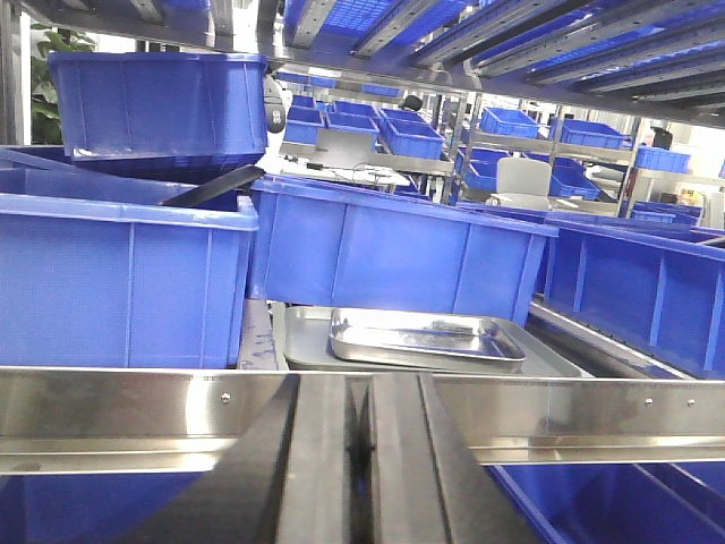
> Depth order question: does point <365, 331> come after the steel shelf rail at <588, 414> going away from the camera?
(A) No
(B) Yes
B
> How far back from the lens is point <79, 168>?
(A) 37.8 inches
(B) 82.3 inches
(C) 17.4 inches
A
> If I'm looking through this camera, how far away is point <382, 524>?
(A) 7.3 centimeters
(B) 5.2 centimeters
A
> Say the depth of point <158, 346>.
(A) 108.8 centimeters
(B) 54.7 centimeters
B
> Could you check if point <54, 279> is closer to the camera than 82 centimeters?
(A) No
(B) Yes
B
